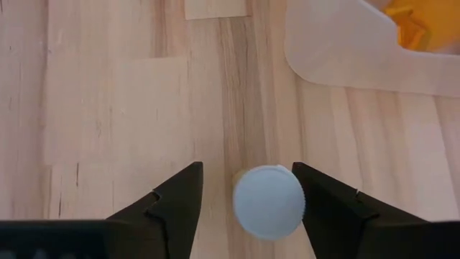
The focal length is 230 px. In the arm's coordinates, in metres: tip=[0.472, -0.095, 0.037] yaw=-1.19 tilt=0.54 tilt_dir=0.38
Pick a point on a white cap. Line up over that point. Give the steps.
White cap: pixel (269, 198)
Spot straight below the gripper: (251, 169)
Error right in the image ~ 0.003 m
Error up in the image ~ -0.010 m
Image right, in the arm's axes = (cos(yaw), sin(yaw)) = (cos(-1.19), sin(-1.19)) = (0.372, -0.928)
Image up, in the arm's axes = (-sin(yaw), cos(yaw)) = (0.928, 0.372)
Move = error right * image right + error up * image up = 0.003 * (0.372, -0.928) + (-0.010) * (0.928, 0.372) = (-0.008, -0.007) m
New position = tip + move = (0.472, -0.095) + (-0.008, -0.007) = (0.464, -0.102) m
Length of the move = sqrt((-0.008)**2 + (-0.007)**2) = 0.011 m
Lined up to begin with (within 0.02 m)? 0.011 < 0.02, so yes
